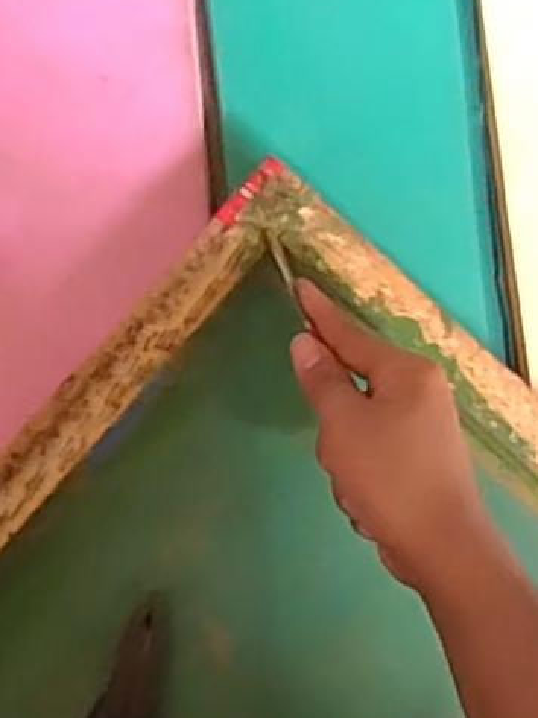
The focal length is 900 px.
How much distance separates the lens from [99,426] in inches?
19.18

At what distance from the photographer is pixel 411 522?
0.409 metres

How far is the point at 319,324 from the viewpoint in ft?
1.587

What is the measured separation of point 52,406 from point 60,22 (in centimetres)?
22.6

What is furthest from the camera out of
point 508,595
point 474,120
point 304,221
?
point 474,120

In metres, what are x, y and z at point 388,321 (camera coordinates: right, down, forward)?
(0.067, -0.022, 0.518)

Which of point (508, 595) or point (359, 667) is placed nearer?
point (508, 595)

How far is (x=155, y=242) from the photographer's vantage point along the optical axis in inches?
20.69

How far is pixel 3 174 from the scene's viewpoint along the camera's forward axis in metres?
0.508

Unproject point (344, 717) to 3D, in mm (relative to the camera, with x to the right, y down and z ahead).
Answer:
(41, 201, 535)

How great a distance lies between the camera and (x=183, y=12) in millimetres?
521

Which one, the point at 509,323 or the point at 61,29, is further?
the point at 509,323

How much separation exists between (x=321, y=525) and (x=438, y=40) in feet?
0.992

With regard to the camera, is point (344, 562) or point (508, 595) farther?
point (344, 562)

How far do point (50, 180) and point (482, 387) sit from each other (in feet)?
0.904

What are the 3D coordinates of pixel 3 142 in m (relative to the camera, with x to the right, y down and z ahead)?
(-0.154, -0.126, 0.507)

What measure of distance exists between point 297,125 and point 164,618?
0.985ft

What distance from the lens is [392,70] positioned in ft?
1.815

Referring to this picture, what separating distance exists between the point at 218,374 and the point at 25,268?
0.418ft

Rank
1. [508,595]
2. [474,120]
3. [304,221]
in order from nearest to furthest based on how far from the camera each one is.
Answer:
[508,595]
[304,221]
[474,120]

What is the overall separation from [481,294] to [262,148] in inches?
6.35

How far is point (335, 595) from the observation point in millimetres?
535

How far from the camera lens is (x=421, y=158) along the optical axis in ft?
1.831
